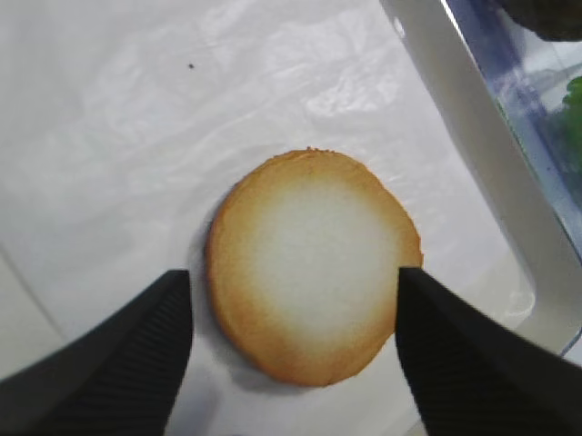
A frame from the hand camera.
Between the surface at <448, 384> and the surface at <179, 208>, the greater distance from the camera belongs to the surface at <179, 208>.
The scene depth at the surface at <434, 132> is 9 inches.
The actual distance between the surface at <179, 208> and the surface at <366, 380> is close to 5 inches.
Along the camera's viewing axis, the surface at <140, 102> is 7 inches out.
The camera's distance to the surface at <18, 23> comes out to 7 inches.
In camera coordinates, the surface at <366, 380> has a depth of 8 inches.
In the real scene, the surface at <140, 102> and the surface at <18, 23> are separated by 2 inches, point to point.
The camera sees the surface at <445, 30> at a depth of 9 inches.
